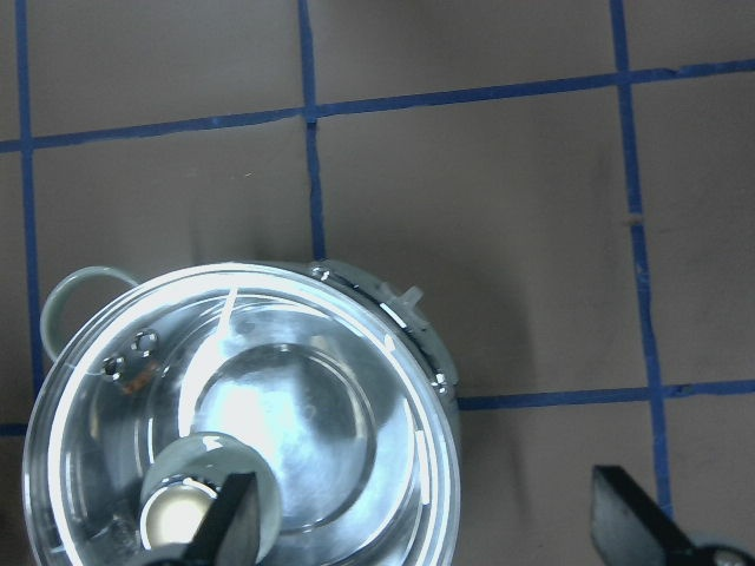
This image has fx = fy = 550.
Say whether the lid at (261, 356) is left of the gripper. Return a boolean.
True

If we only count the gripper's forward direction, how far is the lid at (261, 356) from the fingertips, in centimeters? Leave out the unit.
22.2

